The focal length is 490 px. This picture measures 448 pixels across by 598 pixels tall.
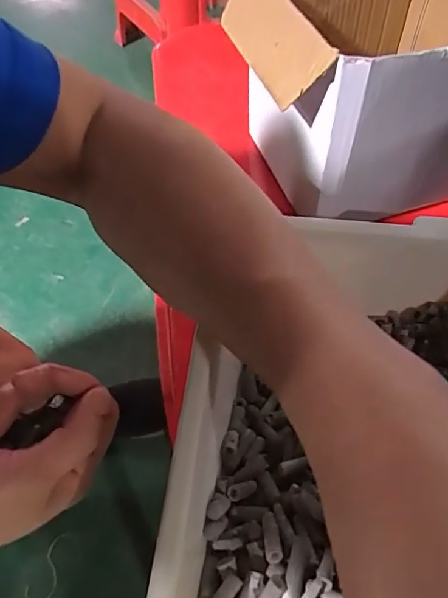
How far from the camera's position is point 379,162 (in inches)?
11.28

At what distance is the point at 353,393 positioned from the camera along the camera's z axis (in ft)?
0.444

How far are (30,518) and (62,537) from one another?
524mm

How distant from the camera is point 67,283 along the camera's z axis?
941 mm

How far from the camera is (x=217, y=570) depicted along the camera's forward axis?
0.182m

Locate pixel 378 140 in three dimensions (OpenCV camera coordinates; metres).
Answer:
(0.087, -0.089, 0.272)

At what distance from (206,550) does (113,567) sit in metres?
0.546

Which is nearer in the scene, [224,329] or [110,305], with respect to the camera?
[224,329]

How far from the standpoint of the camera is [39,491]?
0.225m

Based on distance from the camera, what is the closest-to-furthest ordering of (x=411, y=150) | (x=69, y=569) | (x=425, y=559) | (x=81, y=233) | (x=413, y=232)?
(x=425, y=559) < (x=413, y=232) < (x=411, y=150) < (x=69, y=569) < (x=81, y=233)

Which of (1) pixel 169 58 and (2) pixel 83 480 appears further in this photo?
(1) pixel 169 58

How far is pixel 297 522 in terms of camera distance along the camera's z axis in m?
0.191

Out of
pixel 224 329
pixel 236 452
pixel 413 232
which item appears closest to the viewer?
pixel 224 329

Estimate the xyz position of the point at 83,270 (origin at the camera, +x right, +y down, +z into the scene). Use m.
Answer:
(-0.265, -0.052, 0.953)

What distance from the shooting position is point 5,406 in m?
0.246

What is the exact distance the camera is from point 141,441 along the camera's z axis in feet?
2.423

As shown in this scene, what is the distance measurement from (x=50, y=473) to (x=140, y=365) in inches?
26.01

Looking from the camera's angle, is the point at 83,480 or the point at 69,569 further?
the point at 69,569

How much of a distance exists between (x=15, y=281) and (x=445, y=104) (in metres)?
0.861

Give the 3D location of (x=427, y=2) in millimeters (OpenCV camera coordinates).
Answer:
(139, -200, 331)

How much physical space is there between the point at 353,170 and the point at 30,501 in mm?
244

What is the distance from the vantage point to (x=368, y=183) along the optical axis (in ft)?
0.982

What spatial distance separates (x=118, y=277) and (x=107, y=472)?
35.4 centimetres
